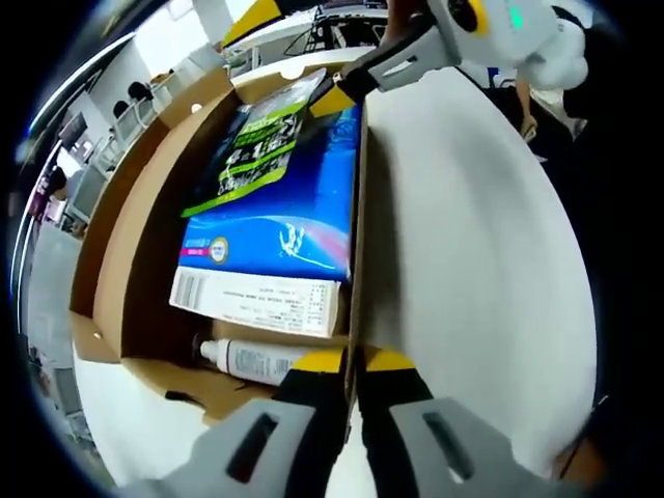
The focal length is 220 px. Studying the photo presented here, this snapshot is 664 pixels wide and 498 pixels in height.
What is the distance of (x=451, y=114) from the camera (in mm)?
247

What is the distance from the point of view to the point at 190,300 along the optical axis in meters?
0.108

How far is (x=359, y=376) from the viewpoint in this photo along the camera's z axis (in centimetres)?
7.8

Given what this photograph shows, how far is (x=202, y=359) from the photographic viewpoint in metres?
0.135

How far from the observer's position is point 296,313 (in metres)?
0.100

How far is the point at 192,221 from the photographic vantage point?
5.44 inches

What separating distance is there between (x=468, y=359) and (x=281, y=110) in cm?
25.6

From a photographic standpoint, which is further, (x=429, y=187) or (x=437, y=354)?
(x=429, y=187)

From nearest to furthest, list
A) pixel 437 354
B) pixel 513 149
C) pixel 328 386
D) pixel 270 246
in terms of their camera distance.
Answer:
pixel 328 386
pixel 270 246
pixel 437 354
pixel 513 149

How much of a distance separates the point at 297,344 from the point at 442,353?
108 millimetres

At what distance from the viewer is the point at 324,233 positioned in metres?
0.124

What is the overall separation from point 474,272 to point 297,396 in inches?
6.48

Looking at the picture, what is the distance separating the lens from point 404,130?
237 millimetres

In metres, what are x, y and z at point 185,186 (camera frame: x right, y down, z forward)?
(-0.141, -0.056, 0.144)

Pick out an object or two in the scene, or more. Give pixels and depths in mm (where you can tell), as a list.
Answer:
- blue pack [280,208]: 132 mm
- open brown cardboard shoe box [125,259]

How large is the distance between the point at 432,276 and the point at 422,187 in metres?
0.090

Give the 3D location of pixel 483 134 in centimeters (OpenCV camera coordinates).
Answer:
(18.7, -16.1, 22.7)

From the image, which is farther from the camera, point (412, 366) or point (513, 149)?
point (513, 149)
